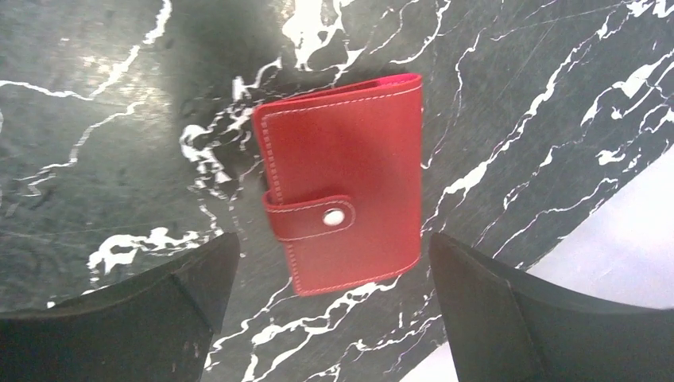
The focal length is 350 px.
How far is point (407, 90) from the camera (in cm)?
14.4
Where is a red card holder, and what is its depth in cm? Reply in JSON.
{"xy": [338, 135], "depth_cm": 14.3}
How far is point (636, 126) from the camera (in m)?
0.213
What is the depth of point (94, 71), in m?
0.130
